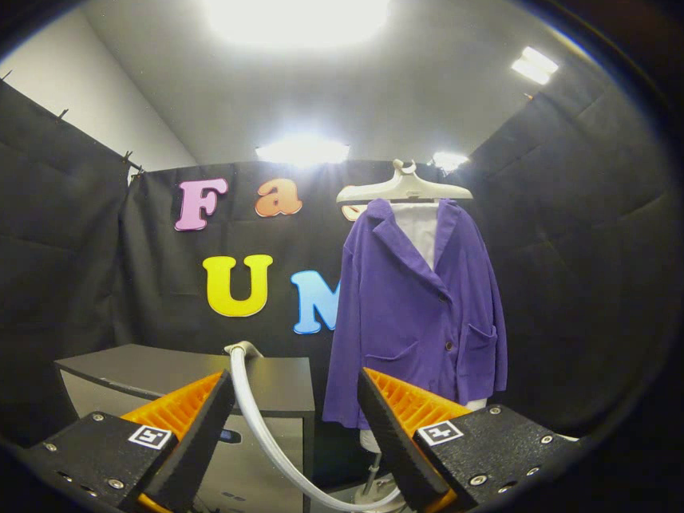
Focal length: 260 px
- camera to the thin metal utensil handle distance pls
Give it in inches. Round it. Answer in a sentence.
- I'd need a view that shows the thin metal utensil handle, and this one doesn't.
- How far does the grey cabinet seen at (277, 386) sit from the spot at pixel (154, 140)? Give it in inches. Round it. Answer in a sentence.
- Measured in 3D, the distance from the spot at pixel (154, 140) to the grey cabinet seen at (277, 386) is 98 in.
